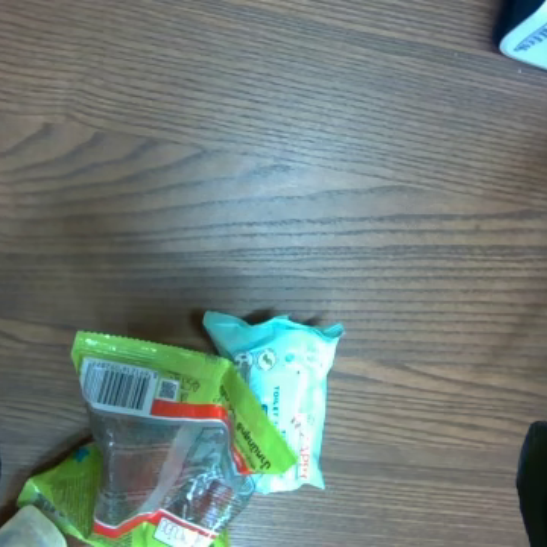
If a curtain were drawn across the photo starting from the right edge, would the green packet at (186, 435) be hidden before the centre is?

no

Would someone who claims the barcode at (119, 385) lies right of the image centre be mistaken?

yes

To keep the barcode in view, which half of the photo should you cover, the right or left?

right

